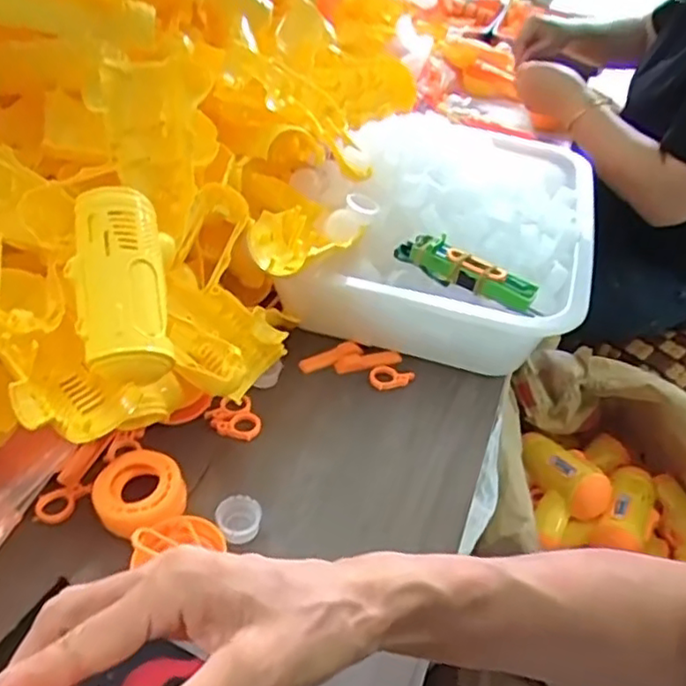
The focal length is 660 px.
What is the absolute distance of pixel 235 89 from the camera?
0.581m

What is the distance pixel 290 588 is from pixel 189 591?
0.038 m

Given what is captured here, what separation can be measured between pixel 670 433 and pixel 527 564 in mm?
600

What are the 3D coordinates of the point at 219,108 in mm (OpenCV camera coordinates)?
(-111, -213, 598)

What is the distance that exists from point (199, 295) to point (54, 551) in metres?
0.202

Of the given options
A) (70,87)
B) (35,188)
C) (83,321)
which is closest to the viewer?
(83,321)

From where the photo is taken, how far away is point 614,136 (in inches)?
32.53

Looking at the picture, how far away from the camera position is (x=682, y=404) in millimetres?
758

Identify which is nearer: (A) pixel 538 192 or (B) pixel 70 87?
(B) pixel 70 87

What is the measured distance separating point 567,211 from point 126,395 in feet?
1.567

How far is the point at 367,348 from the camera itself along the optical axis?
0.604 metres

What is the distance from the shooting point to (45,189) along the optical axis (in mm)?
465

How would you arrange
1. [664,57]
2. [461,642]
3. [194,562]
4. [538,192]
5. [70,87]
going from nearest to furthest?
[194,562] → [461,642] → [70,87] → [538,192] → [664,57]

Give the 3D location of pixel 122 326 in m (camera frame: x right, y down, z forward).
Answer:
(-0.136, -0.010, 0.405)

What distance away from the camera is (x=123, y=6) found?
1.702 feet

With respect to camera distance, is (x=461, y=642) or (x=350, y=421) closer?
(x=461, y=642)

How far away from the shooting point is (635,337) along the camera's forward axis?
3.511 ft

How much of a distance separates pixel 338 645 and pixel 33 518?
0.966 feet

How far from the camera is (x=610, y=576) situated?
321 mm

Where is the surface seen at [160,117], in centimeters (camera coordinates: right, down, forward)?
(-13.8, -16.9, 49.6)

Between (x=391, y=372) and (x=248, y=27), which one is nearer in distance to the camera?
(x=391, y=372)

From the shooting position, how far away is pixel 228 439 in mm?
514

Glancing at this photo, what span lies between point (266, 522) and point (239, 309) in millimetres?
158
